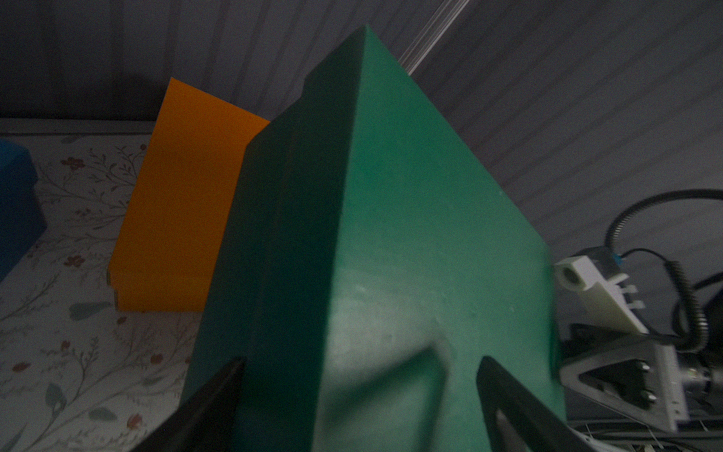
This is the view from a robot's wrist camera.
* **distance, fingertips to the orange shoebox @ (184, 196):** 0.266 m
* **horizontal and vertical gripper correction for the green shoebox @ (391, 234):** right: 0.011 m; up: 0.044 m
